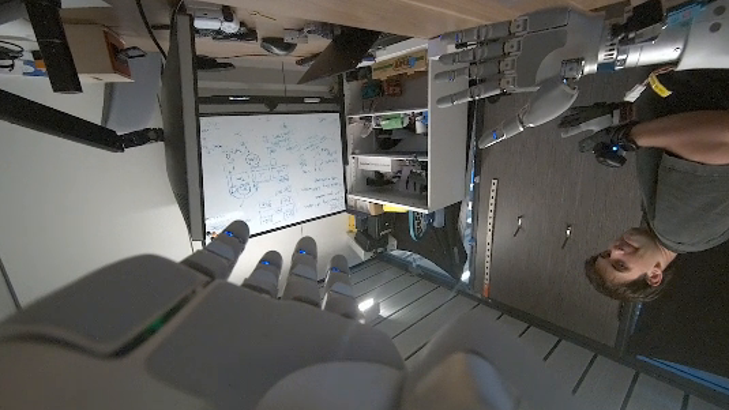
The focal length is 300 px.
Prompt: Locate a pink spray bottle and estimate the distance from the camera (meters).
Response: Not in frame.

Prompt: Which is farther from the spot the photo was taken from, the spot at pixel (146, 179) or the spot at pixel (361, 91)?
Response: The spot at pixel (361, 91).

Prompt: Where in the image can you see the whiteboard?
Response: (271, 164)

